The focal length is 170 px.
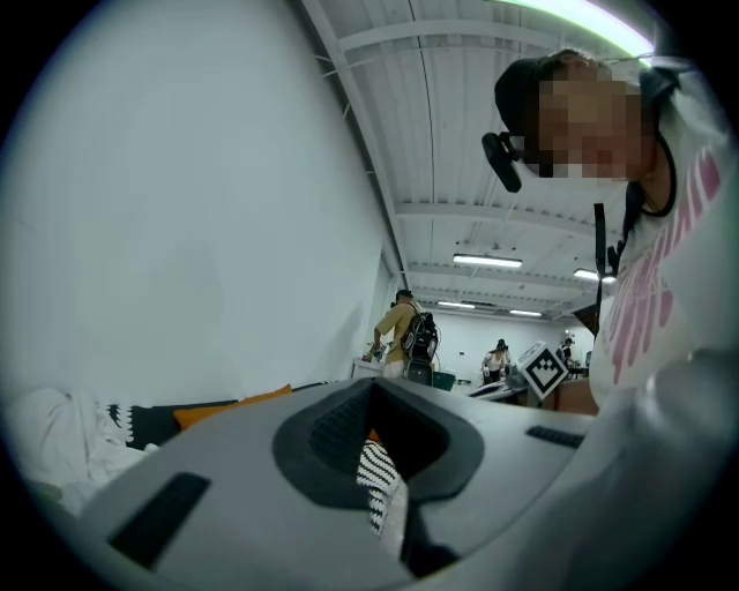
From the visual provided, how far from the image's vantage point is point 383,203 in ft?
6.921

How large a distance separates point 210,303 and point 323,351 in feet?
2.718

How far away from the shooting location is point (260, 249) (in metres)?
0.634

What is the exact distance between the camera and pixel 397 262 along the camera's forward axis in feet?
10.792

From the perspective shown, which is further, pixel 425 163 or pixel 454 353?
pixel 454 353

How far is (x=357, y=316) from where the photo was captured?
1.692 meters

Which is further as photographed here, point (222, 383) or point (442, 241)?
point (442, 241)

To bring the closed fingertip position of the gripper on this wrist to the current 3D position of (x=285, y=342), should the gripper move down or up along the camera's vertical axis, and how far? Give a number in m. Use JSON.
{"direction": "down", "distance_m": 0.181}

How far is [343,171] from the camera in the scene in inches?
44.75

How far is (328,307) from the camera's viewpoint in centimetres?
118.6

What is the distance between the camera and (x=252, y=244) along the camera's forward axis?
594mm

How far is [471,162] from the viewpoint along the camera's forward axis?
1.254 m

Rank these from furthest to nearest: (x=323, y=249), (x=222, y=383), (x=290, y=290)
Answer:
(x=323, y=249) → (x=290, y=290) → (x=222, y=383)

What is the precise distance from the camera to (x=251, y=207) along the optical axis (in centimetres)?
55.5

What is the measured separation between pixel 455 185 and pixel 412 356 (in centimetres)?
182.5

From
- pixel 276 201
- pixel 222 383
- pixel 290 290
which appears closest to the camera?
pixel 222 383

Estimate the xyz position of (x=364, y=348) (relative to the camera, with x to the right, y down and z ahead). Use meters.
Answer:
(-0.042, 0.601, 1.976)

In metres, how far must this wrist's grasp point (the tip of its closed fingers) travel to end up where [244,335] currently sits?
0.705

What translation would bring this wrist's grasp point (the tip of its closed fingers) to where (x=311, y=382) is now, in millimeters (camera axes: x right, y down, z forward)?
(-383, 517, 938)

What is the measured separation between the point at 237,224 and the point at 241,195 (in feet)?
0.375

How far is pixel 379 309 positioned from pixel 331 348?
6.405ft

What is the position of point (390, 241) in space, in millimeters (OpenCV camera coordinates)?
(369, -886, 2689)

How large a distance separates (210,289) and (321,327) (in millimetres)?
740

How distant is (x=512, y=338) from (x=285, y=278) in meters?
6.090

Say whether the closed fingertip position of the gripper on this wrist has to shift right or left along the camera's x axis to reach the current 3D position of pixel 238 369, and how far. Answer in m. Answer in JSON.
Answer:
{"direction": "left", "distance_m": 0.526}

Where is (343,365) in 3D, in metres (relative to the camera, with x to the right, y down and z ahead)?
(-0.219, 0.619, 1.489)

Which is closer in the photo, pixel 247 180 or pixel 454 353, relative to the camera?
pixel 247 180
